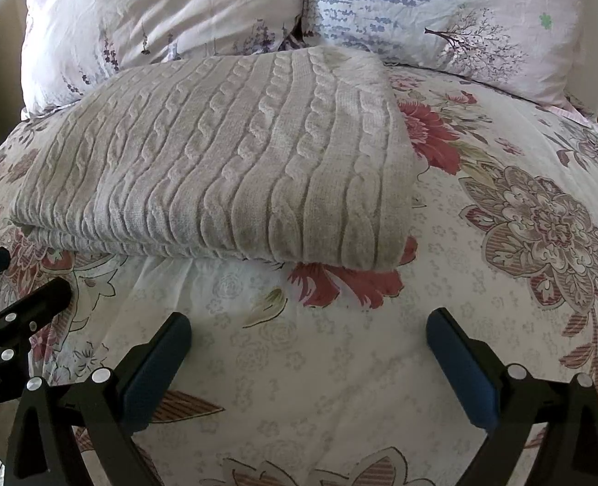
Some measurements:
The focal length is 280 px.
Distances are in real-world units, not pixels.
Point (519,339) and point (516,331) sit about 4 mm from each other.
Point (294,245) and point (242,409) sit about 65 mm from each other.
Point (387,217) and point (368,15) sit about 301 mm from each other.
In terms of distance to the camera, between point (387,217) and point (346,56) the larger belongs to point (346,56).
